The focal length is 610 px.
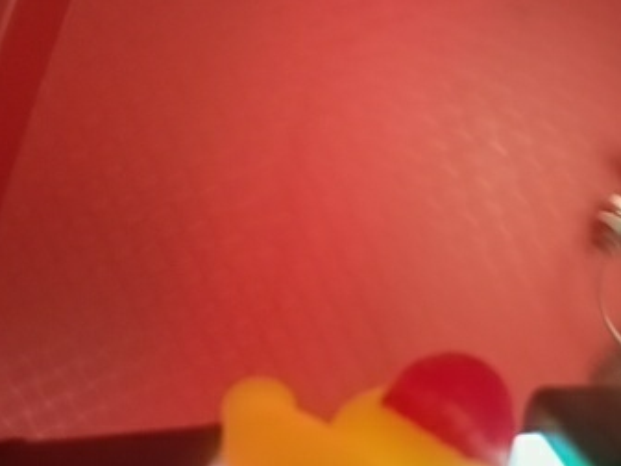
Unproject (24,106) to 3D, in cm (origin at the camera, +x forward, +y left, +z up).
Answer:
(18.5, 8.3, 3.7)

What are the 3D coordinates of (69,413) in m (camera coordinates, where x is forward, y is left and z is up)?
(0.199, 0.076, -0.056)

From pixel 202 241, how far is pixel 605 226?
12.0 centimetres

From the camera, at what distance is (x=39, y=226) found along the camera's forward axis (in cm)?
19.1

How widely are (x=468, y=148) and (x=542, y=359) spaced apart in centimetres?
6.9

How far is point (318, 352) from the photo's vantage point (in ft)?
0.614

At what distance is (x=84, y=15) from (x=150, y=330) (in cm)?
9.4

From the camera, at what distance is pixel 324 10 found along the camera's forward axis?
173 millimetres

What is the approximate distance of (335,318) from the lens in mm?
185

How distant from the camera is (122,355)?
194 millimetres

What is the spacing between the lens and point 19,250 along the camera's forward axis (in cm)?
19.2

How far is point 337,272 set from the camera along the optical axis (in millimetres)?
183

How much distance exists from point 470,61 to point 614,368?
0.104 meters

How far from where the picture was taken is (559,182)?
173mm

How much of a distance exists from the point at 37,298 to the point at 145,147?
58 mm

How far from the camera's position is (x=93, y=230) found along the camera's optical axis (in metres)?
0.189

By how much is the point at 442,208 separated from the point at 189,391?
9.6cm

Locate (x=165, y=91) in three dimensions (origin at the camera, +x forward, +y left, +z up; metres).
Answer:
(0.181, 0.042, 0.041)
